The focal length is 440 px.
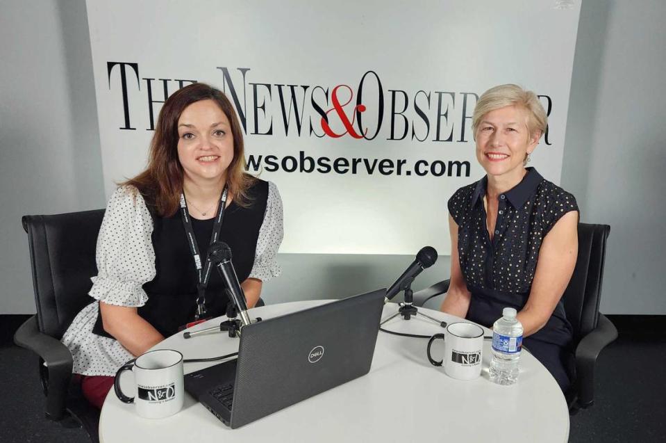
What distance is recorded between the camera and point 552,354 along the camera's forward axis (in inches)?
65.5

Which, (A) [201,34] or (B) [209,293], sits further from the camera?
(A) [201,34]

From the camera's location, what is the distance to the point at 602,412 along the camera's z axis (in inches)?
97.4

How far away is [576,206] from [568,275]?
0.26 m

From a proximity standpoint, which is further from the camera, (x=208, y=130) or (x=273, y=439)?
(x=208, y=130)

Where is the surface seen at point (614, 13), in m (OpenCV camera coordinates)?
(1.86, -1.37, 2.93)

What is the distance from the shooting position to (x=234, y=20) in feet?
8.88

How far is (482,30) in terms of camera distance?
278 centimetres

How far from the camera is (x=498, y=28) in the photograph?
109 inches

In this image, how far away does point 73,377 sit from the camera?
1.56 metres

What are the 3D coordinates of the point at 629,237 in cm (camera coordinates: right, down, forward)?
(217, 12, 325)

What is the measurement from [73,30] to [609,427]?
3.91 meters

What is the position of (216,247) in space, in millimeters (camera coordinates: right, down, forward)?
(-307, 69, 1168)

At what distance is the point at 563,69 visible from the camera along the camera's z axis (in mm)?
2812

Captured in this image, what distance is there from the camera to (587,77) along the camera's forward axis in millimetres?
3020

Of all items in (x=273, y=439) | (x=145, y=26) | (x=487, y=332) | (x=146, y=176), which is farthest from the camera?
(x=145, y=26)

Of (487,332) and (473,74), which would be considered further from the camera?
(473,74)

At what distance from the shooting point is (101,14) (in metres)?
2.63

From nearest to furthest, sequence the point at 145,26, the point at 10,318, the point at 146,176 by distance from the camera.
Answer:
the point at 146,176 → the point at 145,26 → the point at 10,318

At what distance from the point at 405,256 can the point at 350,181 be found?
0.65 meters

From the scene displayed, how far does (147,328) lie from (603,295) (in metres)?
3.24

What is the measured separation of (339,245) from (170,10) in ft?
5.89

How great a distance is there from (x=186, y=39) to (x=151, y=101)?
437 millimetres
